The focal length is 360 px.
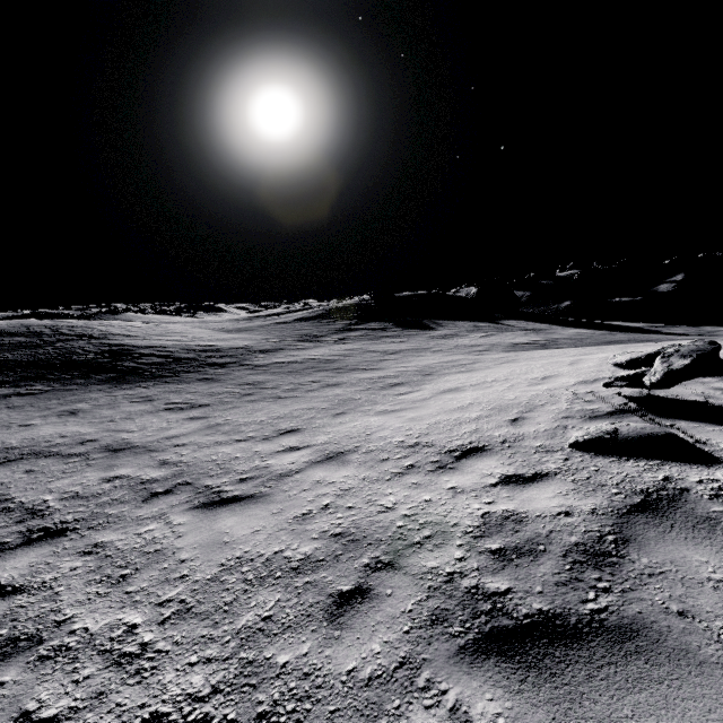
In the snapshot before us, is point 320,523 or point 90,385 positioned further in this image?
point 90,385

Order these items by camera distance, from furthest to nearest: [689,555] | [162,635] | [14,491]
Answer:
[14,491] → [162,635] → [689,555]

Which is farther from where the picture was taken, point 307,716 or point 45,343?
point 45,343

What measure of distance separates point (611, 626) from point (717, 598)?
73 centimetres

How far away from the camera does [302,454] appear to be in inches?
255

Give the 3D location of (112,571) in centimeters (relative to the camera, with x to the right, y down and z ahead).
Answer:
(-273, 230, 397)

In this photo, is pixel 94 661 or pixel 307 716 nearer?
pixel 307 716

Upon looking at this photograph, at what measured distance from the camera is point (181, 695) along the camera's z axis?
2.46m

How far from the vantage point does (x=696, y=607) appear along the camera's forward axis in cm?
232

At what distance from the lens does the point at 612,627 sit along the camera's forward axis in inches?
91.0

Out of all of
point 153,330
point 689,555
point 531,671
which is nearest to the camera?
point 531,671

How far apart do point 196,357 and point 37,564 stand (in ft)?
46.2

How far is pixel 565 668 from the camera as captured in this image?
215 centimetres

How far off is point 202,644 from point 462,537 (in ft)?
7.60

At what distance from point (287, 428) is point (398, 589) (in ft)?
18.1

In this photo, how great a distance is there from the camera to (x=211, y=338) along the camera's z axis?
23.7 meters

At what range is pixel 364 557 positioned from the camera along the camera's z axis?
3.37 metres

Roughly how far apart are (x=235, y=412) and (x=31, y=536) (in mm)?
5063

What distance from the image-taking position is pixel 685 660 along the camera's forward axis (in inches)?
81.1

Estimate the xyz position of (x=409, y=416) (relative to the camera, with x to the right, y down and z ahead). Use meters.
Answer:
(0.99, 1.12, 7.42)

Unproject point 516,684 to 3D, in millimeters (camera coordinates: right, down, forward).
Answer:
(911, 1892, 2121)

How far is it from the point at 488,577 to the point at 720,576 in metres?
1.52

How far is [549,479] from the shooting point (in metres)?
4.00
